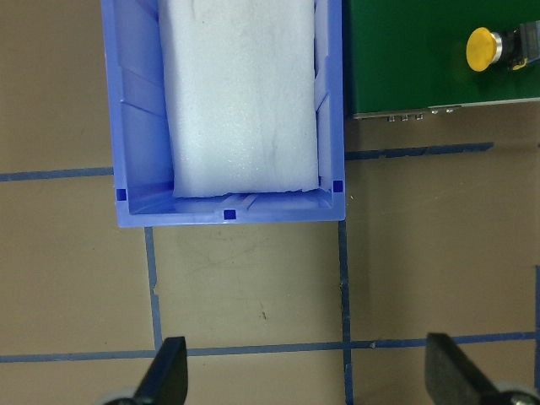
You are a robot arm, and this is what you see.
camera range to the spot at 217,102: 0.437 m
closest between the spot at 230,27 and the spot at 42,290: the spot at 230,27
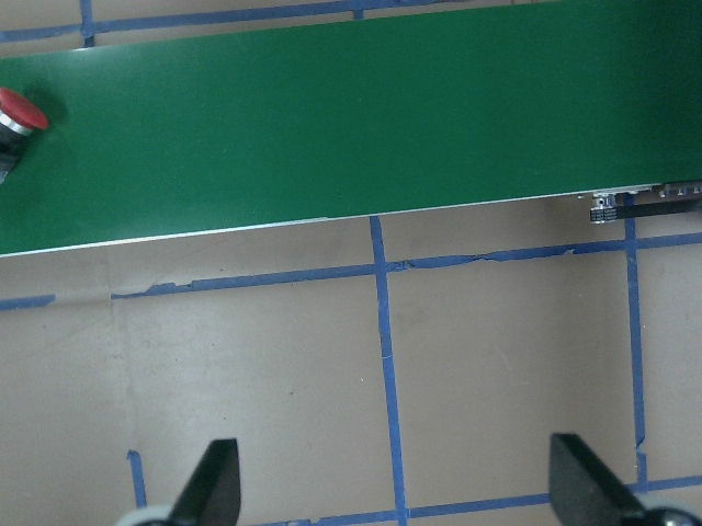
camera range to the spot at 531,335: 0.476 m
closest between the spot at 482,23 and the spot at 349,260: the spot at 482,23
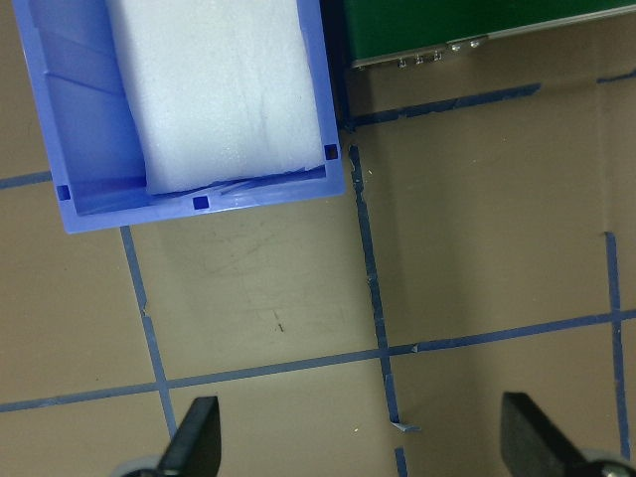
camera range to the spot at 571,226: 0.457 m
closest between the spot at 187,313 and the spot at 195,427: the spot at 195,427
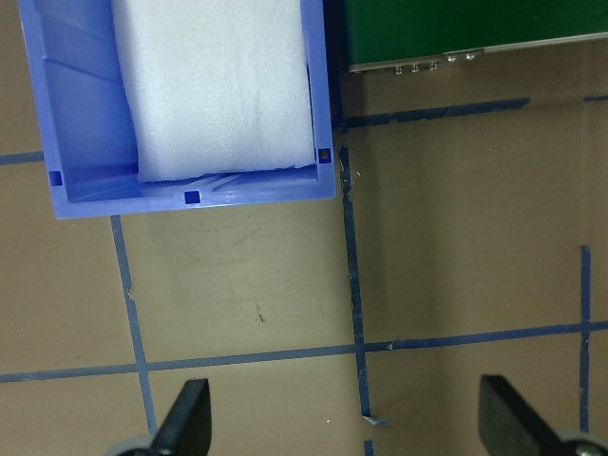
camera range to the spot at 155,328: 0.475 m
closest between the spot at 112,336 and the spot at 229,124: the spot at 229,124
